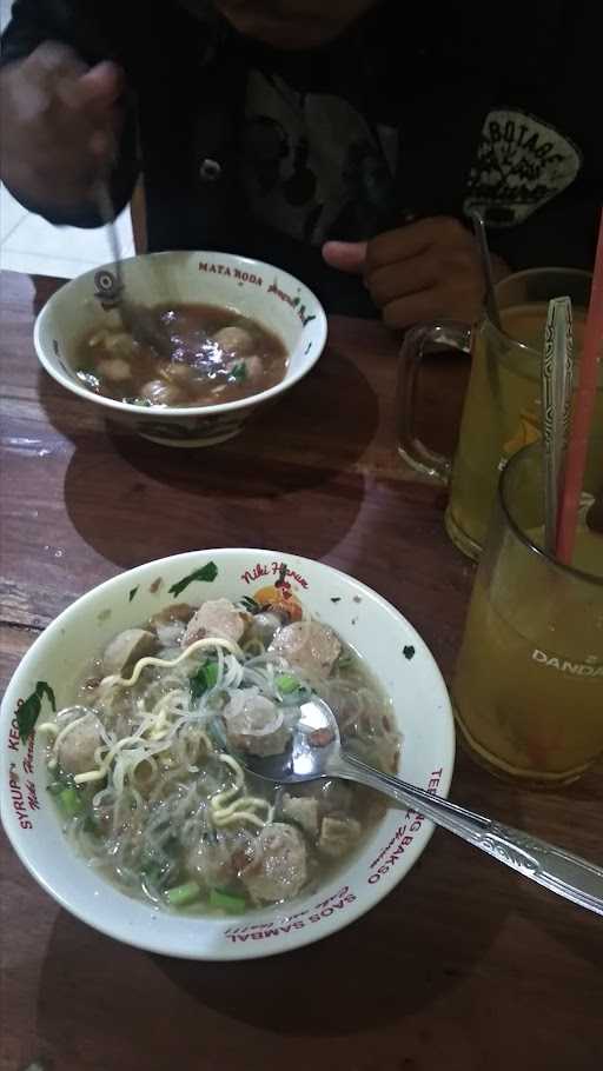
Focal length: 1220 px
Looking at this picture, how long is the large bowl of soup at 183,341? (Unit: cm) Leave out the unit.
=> 17.6
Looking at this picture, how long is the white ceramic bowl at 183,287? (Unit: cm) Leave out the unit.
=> 17.8
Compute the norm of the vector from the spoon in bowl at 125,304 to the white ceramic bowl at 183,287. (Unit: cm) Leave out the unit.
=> 4.5
